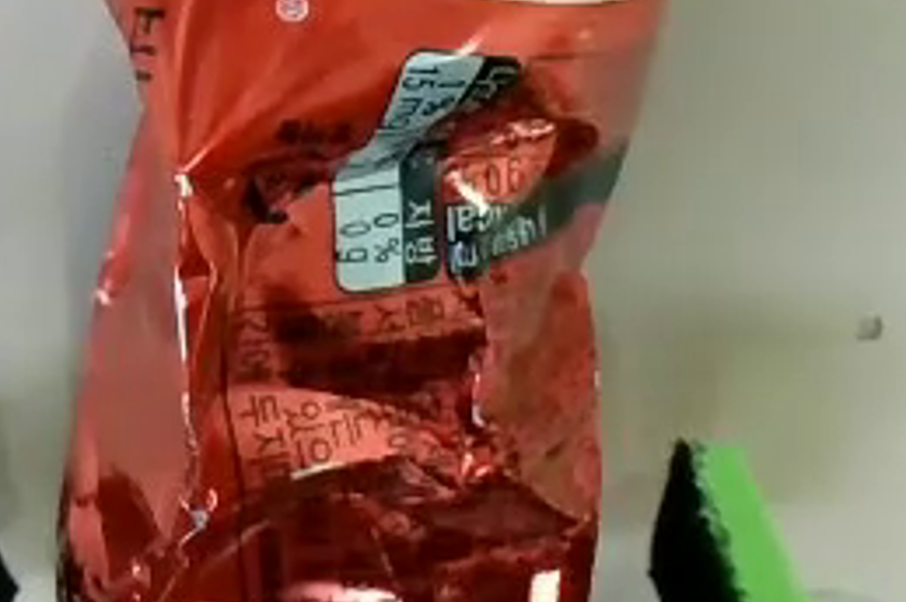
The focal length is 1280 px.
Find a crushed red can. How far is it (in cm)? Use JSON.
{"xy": [344, 453], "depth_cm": 10.2}
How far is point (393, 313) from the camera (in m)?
0.099
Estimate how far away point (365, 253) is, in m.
0.097
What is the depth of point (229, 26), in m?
0.089
